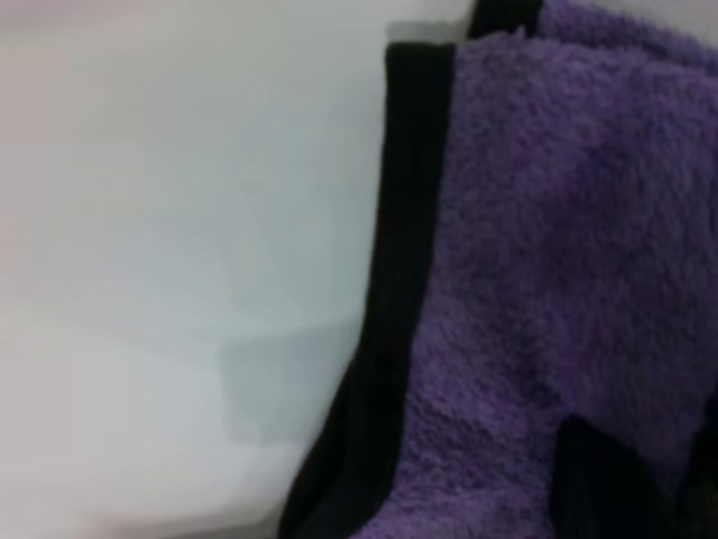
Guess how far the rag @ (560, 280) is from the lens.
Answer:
0.120 metres
